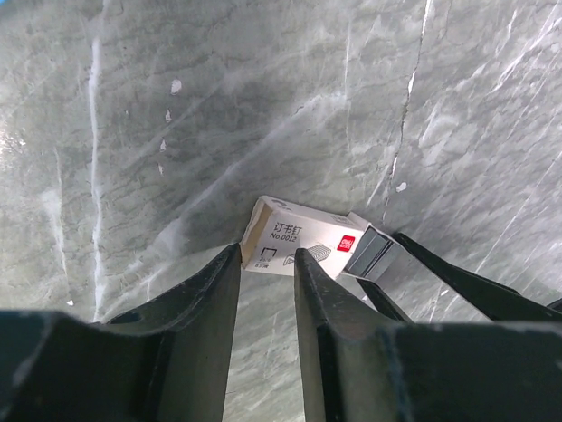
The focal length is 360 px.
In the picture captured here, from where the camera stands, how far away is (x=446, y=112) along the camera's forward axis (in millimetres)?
174

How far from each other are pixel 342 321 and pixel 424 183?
5.80 inches

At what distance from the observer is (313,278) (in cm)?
10.5

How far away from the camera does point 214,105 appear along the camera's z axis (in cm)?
12.3

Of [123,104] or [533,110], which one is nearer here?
[123,104]

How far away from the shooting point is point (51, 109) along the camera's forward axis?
0.10 metres

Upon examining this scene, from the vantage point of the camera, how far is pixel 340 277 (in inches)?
8.28

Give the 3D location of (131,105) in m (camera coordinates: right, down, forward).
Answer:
(-0.047, -0.033, 0.111)

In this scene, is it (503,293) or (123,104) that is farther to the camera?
(503,293)

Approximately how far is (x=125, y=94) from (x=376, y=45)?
0.09 meters

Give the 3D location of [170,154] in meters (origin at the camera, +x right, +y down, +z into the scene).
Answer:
(-0.039, -0.020, 0.125)

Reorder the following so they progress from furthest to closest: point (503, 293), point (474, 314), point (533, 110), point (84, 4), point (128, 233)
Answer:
point (474, 314) > point (533, 110) > point (503, 293) > point (128, 233) > point (84, 4)

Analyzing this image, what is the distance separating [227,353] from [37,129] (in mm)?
90

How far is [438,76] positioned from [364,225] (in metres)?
0.08

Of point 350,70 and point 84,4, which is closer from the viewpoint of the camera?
point 84,4

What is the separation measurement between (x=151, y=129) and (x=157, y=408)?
0.285 feet

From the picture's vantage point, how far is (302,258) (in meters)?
0.13

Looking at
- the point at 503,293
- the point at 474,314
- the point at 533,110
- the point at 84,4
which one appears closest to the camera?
the point at 84,4

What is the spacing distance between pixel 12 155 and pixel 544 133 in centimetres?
27.7

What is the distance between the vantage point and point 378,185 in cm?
18.2

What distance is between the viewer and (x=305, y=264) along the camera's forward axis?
0.12m

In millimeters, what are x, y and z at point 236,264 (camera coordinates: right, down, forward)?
(-17, 20, 133)

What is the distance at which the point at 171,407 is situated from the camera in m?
0.07
